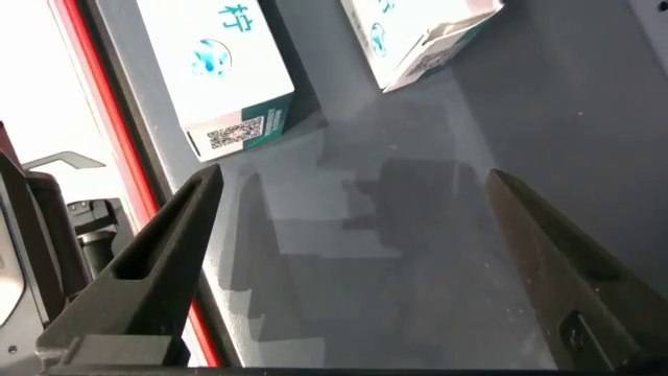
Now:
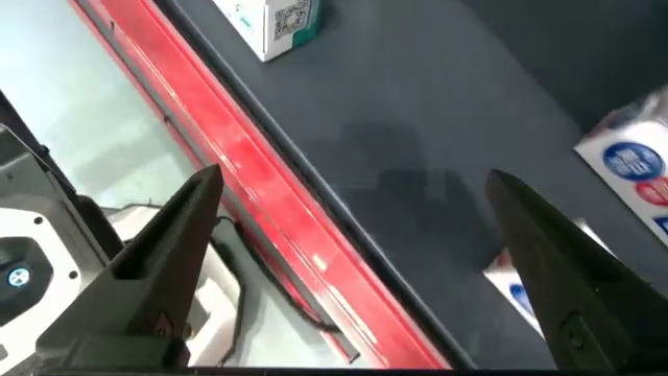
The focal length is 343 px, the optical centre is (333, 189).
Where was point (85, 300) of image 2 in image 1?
on the gripper
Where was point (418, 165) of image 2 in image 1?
[353, 336]
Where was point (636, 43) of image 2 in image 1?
out of view
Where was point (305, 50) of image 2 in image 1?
[261, 154]
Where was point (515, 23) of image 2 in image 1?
[534, 171]
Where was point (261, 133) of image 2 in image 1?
hidden
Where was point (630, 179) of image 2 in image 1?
out of view
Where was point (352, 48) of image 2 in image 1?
[321, 163]
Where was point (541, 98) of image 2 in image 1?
hidden
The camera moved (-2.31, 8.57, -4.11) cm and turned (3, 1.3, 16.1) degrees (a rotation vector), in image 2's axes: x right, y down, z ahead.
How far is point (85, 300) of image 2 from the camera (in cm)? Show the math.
Match in image 1: it moves with the camera, so can't triangulate
Depth by eye ~ 6.9 cm
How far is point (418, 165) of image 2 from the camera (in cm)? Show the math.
Match in image 1: (353, 336)
Lens distortion: small
With the camera's turn undone = (353, 336) rotated by (-3, -1.3, -16.1) degrees = (389, 347)
Shift in y = 347 - 165 = 182 px
Pixels from centre = 347 - 189 = 158 px
Depth = (focal length * move down - pixels from centre * move ahead) / shift = (343 * 8.57 - 158 * (-4.11)) / 182 = (2939.51 - (-649.38)) / 182 = 3588.89 / 182 = 19.7 cm
